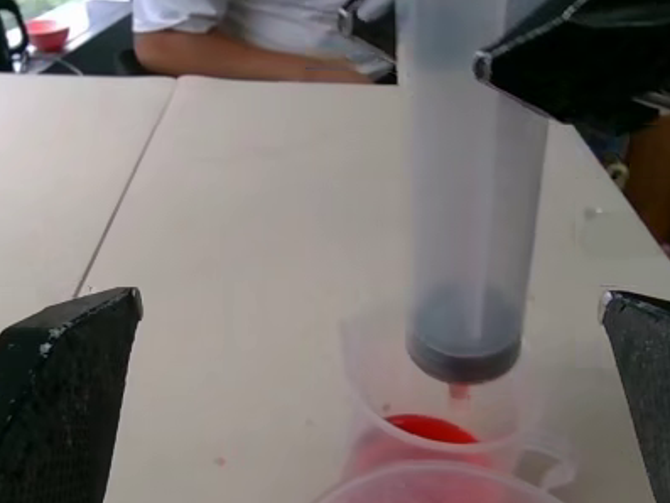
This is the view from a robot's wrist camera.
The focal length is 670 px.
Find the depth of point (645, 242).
Around 47.5 centimeters
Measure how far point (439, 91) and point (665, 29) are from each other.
Around 4.9 centimeters
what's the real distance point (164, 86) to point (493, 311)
Around 54.6 centimeters
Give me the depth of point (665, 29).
Around 14.8 centimeters
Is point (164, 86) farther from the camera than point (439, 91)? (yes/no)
Yes
